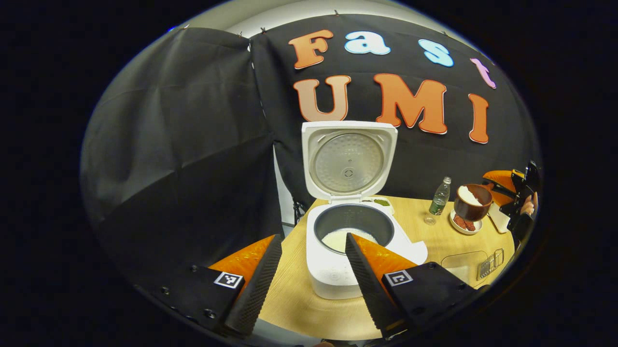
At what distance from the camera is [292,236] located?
0.520 meters

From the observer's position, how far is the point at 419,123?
530 mm

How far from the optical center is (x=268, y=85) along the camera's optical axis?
0.813 metres

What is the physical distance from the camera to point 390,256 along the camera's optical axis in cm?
9.1

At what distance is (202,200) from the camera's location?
531 mm

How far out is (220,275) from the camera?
60 mm

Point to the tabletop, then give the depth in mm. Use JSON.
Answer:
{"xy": [434, 231], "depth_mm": 410}

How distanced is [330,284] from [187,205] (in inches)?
22.86

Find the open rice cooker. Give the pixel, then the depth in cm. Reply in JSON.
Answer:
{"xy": [347, 212], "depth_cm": 44.5}

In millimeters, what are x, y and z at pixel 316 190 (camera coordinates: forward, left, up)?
(428, -21, -41)

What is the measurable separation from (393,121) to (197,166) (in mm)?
866

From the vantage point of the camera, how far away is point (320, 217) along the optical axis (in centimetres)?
39.2

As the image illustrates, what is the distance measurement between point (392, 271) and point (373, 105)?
0.747 metres

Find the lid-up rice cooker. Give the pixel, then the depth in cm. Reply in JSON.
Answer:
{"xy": [340, 241], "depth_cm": 41.5}

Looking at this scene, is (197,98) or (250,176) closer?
(197,98)

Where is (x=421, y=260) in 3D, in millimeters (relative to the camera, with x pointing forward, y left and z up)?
(175, -193, -165)

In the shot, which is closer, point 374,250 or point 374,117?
point 374,250

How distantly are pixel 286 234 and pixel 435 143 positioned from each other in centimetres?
142.4

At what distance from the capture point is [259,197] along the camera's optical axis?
3.200 ft

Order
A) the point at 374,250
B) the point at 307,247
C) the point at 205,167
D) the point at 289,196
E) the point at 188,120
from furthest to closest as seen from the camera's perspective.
the point at 289,196, the point at 205,167, the point at 188,120, the point at 307,247, the point at 374,250
